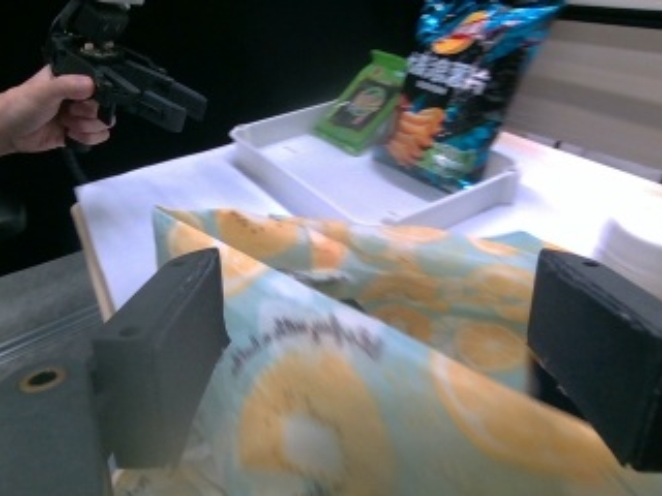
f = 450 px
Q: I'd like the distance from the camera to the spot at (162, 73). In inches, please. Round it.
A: 18
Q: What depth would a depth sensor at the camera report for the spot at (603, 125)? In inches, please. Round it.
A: 58
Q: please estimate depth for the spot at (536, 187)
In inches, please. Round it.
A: 19
